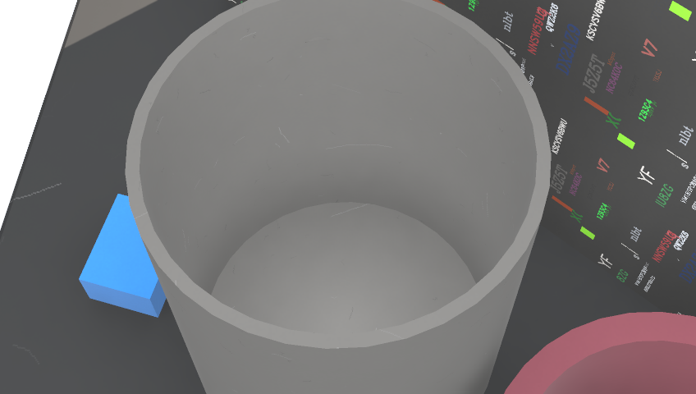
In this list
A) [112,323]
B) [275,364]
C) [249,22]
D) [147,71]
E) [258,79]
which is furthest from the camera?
[147,71]

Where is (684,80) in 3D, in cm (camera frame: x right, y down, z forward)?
(7.7, -2.7, 24.0)

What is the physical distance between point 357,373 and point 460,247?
0.367 ft

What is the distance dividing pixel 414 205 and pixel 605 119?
2.94 inches

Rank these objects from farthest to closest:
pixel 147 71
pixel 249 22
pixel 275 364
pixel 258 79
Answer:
pixel 147 71 > pixel 258 79 > pixel 249 22 > pixel 275 364

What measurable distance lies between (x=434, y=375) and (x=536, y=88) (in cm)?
9.1

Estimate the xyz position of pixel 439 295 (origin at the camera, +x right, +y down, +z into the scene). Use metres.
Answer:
(0.028, 0.030, 0.321)

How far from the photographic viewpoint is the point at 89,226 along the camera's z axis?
338mm

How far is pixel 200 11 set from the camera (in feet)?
1.243

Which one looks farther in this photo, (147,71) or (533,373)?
(147,71)

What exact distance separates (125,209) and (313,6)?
0.108m

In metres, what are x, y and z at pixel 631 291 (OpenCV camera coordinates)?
(0.087, 0.029, 0.325)

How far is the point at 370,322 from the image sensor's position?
317mm

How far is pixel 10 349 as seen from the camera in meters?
0.319

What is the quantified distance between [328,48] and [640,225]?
102 millimetres

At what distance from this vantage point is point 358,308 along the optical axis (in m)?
0.319

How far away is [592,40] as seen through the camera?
0.253 meters

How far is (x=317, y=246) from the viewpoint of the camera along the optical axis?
0.329m

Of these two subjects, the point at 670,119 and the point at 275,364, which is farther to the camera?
the point at 670,119

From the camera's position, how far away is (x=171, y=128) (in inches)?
9.75

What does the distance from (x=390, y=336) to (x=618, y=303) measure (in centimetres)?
14.0

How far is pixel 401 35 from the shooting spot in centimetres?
25.6

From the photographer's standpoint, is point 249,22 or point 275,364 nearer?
point 275,364
